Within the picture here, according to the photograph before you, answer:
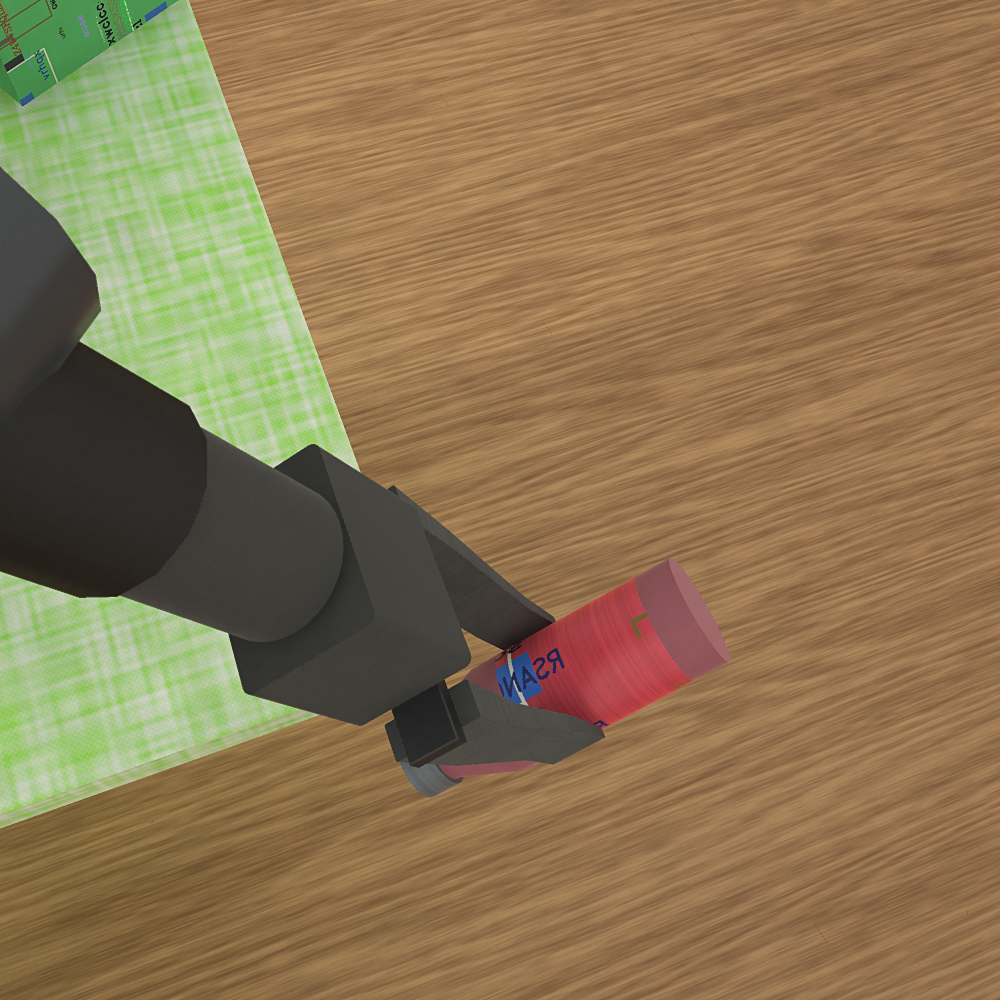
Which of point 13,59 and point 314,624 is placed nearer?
point 314,624

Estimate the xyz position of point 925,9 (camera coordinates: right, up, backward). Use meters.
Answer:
(0.641, 0.739, -1.713)

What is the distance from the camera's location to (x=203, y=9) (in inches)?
63.83

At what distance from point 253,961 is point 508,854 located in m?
0.278

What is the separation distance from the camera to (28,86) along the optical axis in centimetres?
65.3

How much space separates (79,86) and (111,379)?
0.528 meters

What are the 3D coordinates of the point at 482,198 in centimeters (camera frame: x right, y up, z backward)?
(-2.3, 40.4, -152.5)

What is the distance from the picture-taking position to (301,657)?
0.937 feet

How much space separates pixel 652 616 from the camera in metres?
0.417

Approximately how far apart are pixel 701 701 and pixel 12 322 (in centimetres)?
116.2

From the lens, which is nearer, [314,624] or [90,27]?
[314,624]

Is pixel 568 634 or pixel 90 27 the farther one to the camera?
pixel 90 27

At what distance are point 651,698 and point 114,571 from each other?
0.247 metres

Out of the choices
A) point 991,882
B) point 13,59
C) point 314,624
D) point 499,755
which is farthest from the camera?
point 991,882

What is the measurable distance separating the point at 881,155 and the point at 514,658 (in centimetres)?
138.7

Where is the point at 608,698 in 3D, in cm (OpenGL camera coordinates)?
(4.0, -7.4, -42.4)

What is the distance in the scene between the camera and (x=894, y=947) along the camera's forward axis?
1.188 m

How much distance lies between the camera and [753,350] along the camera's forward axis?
1460 millimetres

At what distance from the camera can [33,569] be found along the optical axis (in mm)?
221

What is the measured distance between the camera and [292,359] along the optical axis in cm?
60.7

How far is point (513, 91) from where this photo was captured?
1600 millimetres

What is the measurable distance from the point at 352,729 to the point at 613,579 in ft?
1.128

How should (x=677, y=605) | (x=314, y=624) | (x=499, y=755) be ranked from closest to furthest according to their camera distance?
(x=314, y=624) → (x=499, y=755) → (x=677, y=605)
